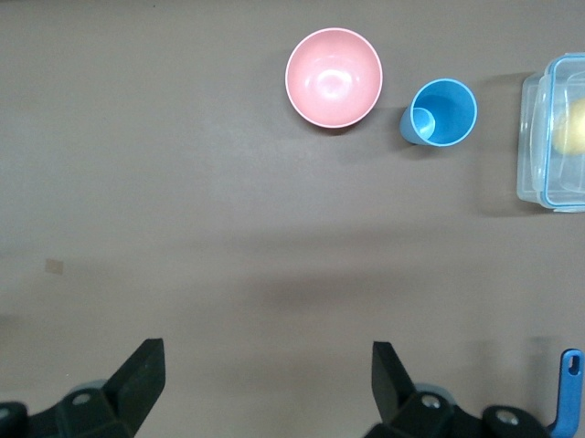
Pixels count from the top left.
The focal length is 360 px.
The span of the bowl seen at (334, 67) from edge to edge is 135 millimetres.
